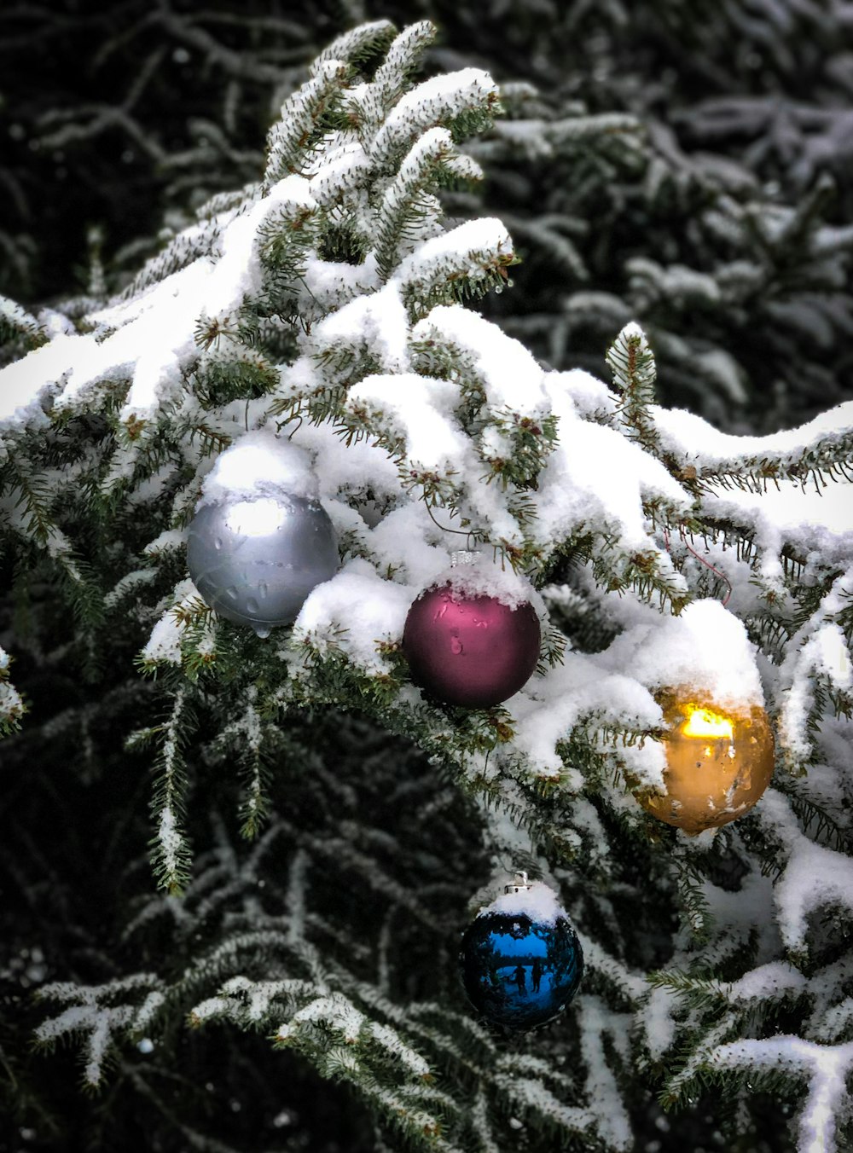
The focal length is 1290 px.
**Question:** Check: the christmas ornament at [261, 536] nearer than 400mm to camera? Answer yes or no.
**Answer:** No

**Question:** I want to know how far the gold ornament at [710, 762] is from the camera.
**Answer:** The depth is 575mm.

**Question:** Tell me the distance between the camera and the surface at [239, 292].
**Answer:** About 576mm from the camera.

